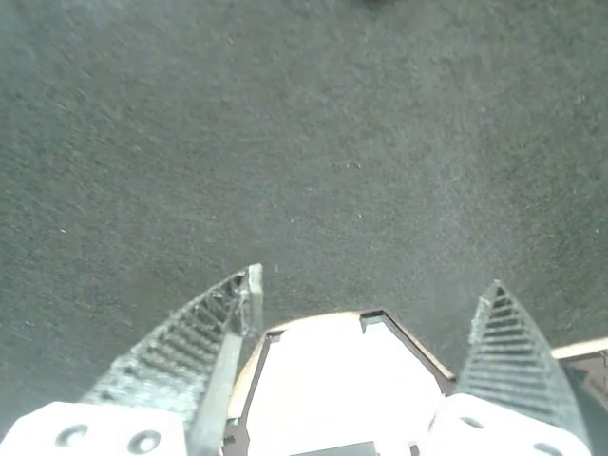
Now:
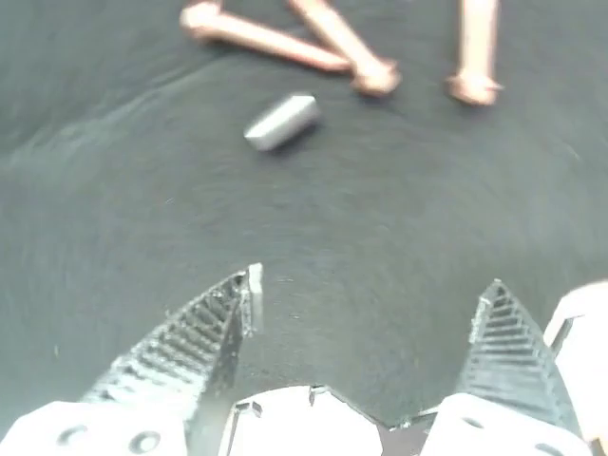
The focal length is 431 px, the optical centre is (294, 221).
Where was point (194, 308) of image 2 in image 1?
on the gripper
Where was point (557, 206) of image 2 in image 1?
out of view
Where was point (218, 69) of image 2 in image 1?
out of view
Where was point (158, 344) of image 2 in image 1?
on the gripper
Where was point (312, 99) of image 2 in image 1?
out of view
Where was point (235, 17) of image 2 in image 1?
out of view
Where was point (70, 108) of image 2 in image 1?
out of view
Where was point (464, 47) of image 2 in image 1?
out of view
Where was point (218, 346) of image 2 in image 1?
on the gripper
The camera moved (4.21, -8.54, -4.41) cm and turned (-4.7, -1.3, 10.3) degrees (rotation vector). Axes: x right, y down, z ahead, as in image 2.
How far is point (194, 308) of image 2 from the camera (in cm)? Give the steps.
In image 1: it moves with the camera, so can't triangulate
Depth ≈ 10.8 cm
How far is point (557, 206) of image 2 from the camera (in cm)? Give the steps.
In image 1: out of view, so can't triangulate
Depth ≈ 24.7 cm
